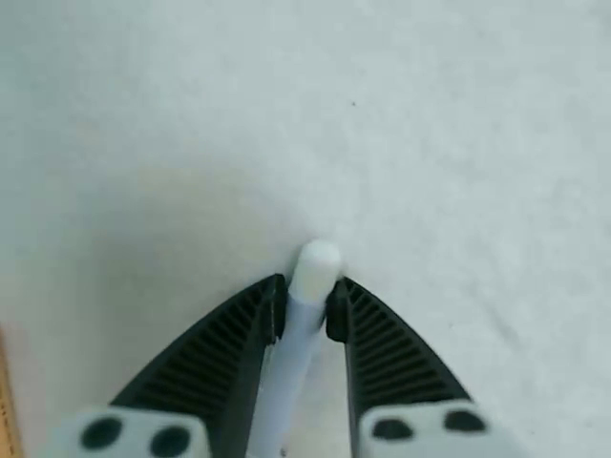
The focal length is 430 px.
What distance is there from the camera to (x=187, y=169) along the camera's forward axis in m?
0.13

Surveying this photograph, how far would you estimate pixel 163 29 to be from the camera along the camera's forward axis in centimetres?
11.8

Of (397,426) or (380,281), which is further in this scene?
(380,281)

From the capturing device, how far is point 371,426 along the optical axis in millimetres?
76

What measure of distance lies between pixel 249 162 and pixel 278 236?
25 millimetres

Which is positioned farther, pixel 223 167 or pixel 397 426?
pixel 223 167

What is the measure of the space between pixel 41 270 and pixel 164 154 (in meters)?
0.06

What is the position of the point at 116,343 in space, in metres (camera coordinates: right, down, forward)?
(-0.070, 0.040, 0.152)

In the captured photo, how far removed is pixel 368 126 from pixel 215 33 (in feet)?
0.16

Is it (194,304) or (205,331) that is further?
(194,304)

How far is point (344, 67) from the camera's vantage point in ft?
0.40

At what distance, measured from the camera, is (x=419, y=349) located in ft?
0.32

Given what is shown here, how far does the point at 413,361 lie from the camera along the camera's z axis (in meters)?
0.09

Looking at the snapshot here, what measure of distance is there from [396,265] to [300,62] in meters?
0.07

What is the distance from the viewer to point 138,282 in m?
0.14

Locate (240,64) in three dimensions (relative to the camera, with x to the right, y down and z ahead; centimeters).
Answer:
(-2.1, -4.6, 12.1)

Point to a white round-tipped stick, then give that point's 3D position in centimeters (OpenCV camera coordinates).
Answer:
[310, 272], at (-0.1, 1.3, 13.3)

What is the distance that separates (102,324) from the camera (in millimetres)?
150
